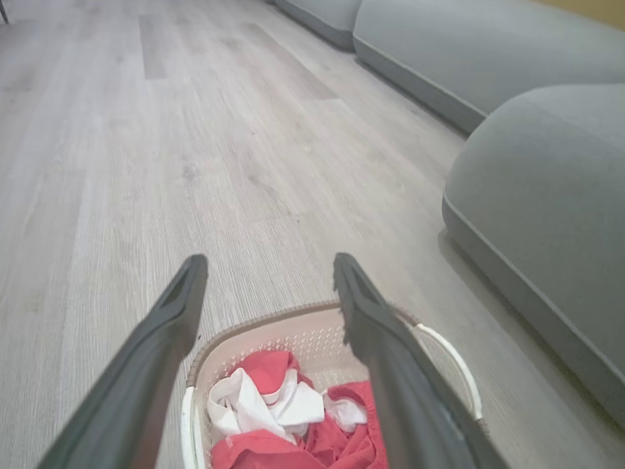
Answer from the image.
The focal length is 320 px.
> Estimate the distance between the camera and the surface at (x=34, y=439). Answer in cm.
38.6 cm
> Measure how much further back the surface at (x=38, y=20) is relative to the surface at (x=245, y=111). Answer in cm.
55.0 cm
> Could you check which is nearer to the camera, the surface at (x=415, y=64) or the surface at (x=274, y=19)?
The surface at (x=415, y=64)
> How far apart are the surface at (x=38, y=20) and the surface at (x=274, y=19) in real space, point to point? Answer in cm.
151.0 cm
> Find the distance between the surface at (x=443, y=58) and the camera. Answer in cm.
112.6 cm
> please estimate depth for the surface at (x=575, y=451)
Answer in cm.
49.2 cm
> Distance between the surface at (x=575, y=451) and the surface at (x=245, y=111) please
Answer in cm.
118.2 cm
